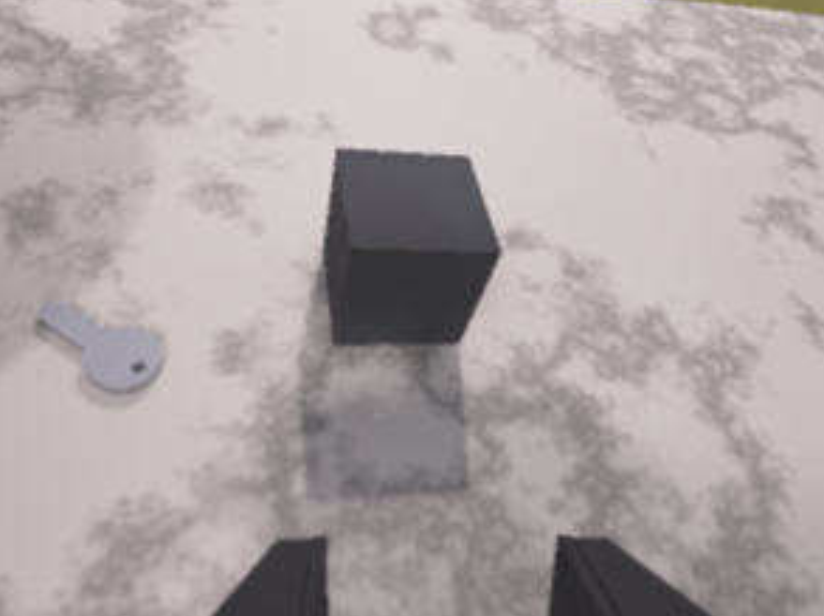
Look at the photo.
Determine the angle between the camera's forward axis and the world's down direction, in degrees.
43

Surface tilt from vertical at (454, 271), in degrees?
0

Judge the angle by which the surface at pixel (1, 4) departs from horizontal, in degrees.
0

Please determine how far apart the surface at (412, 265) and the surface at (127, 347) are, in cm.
8.3

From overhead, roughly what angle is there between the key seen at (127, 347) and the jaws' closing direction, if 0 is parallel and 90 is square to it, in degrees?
33

